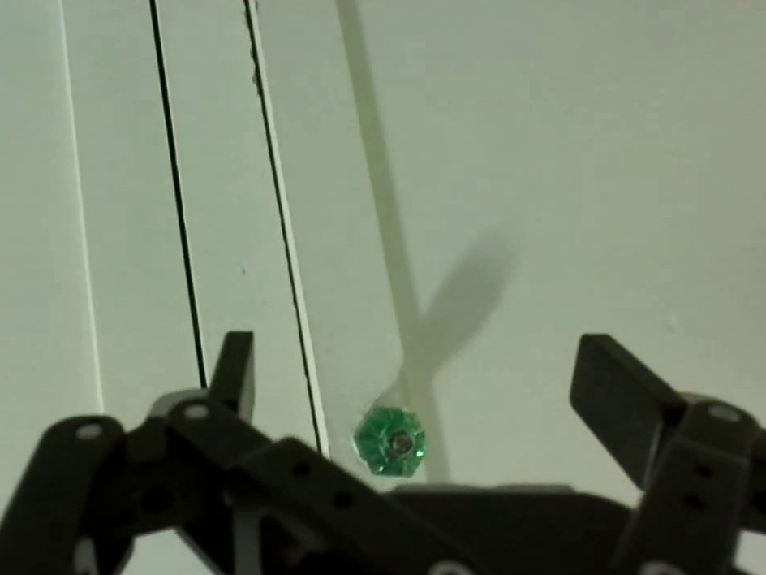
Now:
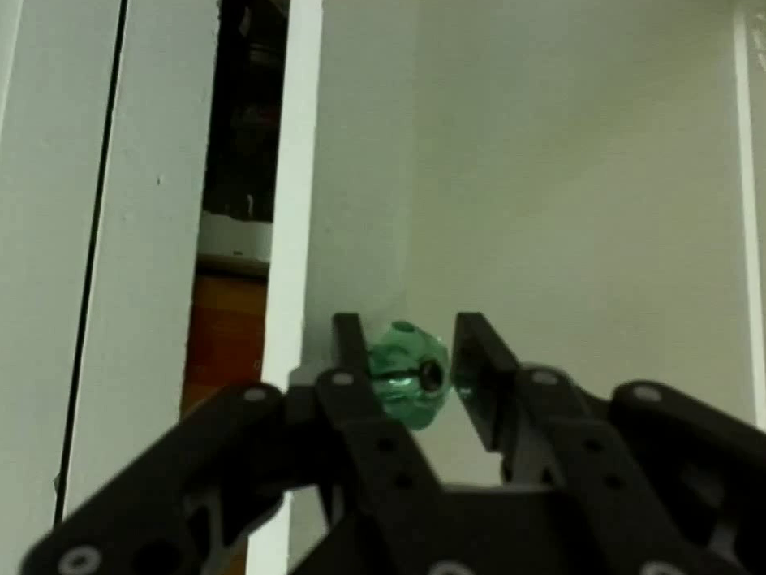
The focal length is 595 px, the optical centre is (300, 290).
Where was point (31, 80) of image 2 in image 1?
[104, 211]
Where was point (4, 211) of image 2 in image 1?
[114, 343]
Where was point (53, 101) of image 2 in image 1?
[130, 225]
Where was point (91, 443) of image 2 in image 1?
hidden
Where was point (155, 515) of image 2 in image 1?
on the gripper
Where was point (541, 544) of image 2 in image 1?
on the gripper
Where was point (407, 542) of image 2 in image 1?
on the gripper
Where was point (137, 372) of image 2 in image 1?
hidden
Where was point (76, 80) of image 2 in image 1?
[144, 197]
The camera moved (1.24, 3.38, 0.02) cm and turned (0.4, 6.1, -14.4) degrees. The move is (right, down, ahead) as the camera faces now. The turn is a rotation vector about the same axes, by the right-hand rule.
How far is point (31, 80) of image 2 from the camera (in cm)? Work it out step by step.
In image 1: (104, 211)
Lens distortion: small
Corrected for the turn = (104, 211) rotated by (-0.4, -6.1, 14.4) degrees = (59, 156)
Parallax in y = 156 - 80 = 76 px
Pixels from centre = 156 - 290 = -134 px
Depth = (focal length * move down - pixels from centre * move ahead) / parallax = (595 * 3.38 - (-134) * 0.02) / 76 = (2011.1 - (-2.68)) / 76 = 2013.78 / 76 = 26.5 cm
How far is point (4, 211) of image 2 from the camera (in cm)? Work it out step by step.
In image 1: (114, 343)
Lens distortion: small
Corrected for the turn = (114, 343) rotated by (-0.4, -6.1, 14.4) degrees = (34, 291)
Parallax in y = 291 - 211 = 80 px
Pixels from centre = 291 - 290 = 1 px
Depth = (focal length * move down - pixels from centre * move ahead) / parallax = (595 * 3.38 - 1 * 0.02) / 80 = (2011.1 - 0.02) / 80 = 2011.08 / 80 = 25.1 cm
